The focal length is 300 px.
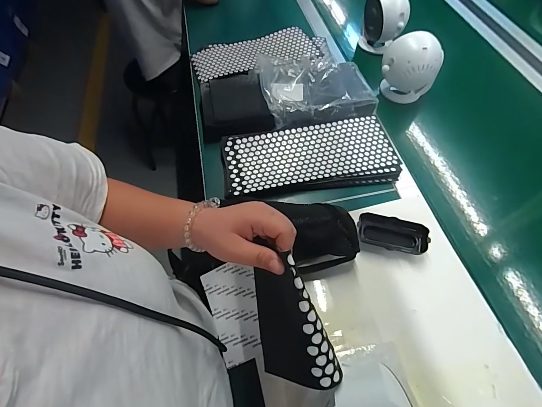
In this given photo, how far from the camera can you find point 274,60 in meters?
0.674

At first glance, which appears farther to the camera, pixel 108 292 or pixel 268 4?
pixel 268 4

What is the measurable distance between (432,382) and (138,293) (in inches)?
15.32

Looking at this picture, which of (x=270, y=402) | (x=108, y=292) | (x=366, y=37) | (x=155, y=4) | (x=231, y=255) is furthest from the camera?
(x=155, y=4)

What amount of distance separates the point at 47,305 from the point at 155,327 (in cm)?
7.3

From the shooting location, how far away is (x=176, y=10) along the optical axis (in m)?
0.999

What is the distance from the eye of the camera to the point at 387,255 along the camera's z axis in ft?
1.599

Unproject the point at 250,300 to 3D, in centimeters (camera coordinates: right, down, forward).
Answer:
(-2.9, 13.8, 43.6)

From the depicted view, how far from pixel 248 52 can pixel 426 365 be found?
76.6 cm

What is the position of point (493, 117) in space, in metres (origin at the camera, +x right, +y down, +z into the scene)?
(0.647, -0.249, 0.869)

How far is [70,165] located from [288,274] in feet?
0.765

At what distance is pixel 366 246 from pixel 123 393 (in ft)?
1.281

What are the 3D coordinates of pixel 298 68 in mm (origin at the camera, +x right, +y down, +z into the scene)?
(62, -299, 671)

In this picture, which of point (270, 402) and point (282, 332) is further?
point (270, 402)

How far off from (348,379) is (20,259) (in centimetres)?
28.6

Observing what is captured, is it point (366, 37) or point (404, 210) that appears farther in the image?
point (366, 37)

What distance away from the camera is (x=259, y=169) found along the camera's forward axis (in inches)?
22.64

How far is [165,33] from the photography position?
103.0 cm

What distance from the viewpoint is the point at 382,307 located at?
449 mm

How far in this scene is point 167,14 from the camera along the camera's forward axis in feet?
3.156

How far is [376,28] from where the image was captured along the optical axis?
76.1 cm

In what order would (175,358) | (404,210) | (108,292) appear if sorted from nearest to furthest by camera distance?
(108,292)
(175,358)
(404,210)

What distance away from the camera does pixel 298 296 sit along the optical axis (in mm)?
268
